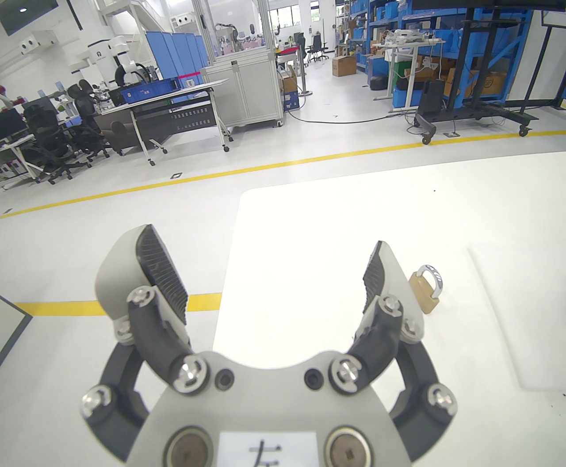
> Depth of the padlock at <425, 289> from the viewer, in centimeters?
26 cm.
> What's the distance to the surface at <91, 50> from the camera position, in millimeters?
2852 mm.
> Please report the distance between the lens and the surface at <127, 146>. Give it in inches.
128 in.
